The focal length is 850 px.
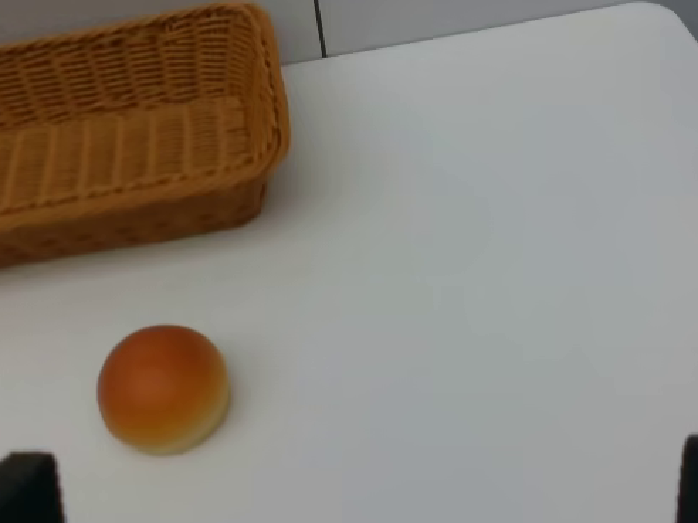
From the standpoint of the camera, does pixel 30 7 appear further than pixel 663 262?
Yes

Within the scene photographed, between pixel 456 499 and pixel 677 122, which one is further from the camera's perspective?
pixel 677 122

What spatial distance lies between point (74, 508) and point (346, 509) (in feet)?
0.455

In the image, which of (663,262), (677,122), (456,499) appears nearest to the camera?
(456,499)

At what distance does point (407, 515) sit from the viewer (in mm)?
412

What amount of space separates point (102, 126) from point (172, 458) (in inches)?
12.41

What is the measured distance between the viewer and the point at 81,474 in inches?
17.61

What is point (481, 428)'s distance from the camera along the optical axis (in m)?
0.443

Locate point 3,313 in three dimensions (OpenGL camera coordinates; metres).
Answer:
(-0.217, -0.033, -0.537)

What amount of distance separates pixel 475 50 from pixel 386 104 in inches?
3.87

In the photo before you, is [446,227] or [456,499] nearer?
[456,499]

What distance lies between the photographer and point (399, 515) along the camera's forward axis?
1.354 feet

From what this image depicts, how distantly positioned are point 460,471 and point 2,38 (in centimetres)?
47.8

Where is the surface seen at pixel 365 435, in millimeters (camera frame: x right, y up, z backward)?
(9, -91, -447)

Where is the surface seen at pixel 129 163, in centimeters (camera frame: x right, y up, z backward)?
(-16.1, 7.2, -62.8)

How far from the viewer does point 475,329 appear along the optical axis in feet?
1.609

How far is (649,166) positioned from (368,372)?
9.75 inches

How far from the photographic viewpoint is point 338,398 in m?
0.465

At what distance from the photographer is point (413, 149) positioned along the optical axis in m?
0.615

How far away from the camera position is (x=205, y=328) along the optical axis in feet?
1.679

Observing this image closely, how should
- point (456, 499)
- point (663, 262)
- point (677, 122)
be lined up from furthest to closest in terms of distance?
point (677, 122) → point (663, 262) → point (456, 499)

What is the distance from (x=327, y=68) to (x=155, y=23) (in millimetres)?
143

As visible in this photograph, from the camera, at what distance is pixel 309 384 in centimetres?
47.4
